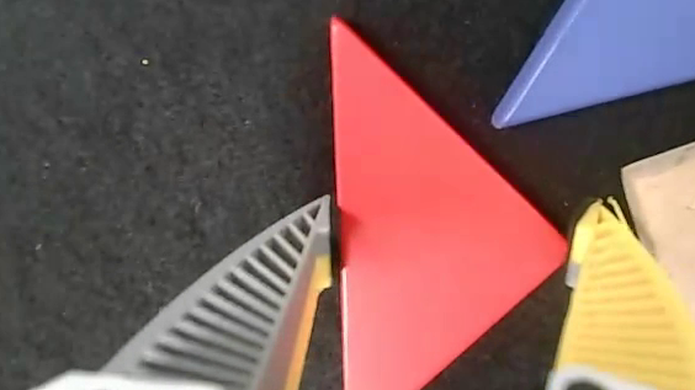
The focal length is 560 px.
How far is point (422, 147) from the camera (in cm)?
10.6
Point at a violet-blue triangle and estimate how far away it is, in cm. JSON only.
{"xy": [652, 12], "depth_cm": 9.7}
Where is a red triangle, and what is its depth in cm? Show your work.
Pixel: (412, 271)
Edges: (339, 225), (543, 216)
Size in the image = sqrt((543 - 339)**2 + (225 - 216)**2) = 204 px
Physical size ~ 4.0 cm
Depth = focal length * physical size / size in the image = 560 * 4.0 / 204 = 11.0 cm
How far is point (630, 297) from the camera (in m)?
0.093
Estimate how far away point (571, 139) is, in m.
0.108
